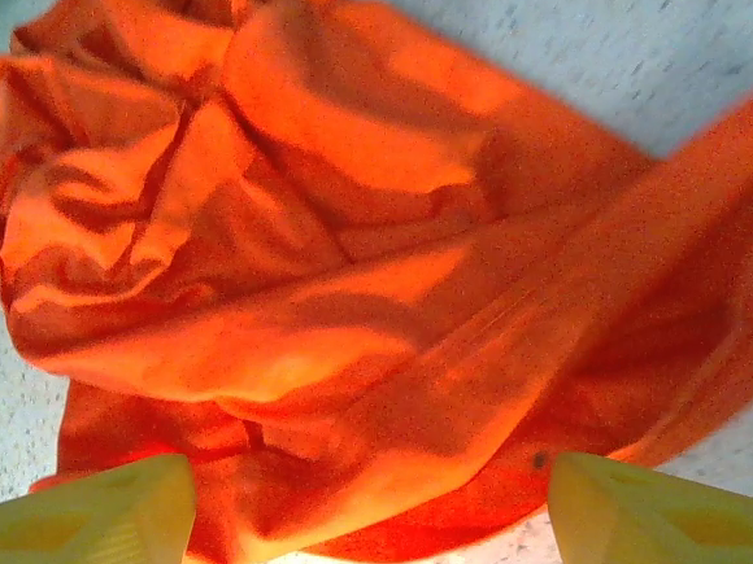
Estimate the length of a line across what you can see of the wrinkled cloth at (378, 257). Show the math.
Physical size ≈ 27.4 cm
Edge pixels: (378, 1), (378, 560)
Size in the image = 560 - 1 = 559 px
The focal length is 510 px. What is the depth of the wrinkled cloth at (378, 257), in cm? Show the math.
Distance = focal length * physical size / size in the image = 510 * 27.4 / 559 = 25.0 cm
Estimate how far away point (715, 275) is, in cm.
19.0
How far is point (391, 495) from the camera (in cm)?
20.2
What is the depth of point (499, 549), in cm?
21.0
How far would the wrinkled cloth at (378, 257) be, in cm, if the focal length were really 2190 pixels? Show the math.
Distance = focal length * physical size / size in the image = 2190 * 27.4 / 559 = 107.3 cm
